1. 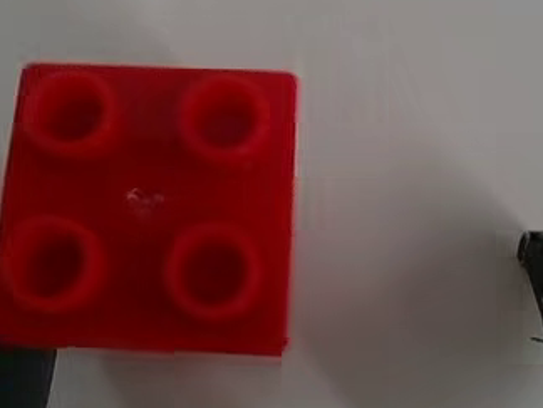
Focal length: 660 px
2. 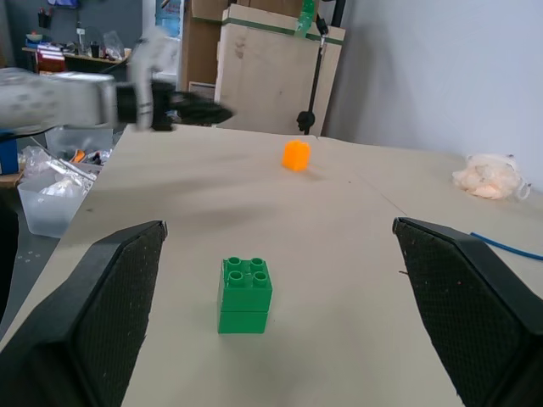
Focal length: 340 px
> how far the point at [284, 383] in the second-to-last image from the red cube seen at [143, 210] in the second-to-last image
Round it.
4 cm
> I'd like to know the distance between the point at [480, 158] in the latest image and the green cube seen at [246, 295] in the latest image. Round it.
56 cm
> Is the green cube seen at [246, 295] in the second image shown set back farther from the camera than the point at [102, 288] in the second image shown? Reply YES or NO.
YES
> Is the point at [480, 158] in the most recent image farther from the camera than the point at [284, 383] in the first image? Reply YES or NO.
YES
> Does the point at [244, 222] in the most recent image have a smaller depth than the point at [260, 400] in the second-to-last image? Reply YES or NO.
NO
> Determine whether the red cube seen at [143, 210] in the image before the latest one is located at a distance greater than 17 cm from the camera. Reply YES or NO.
NO
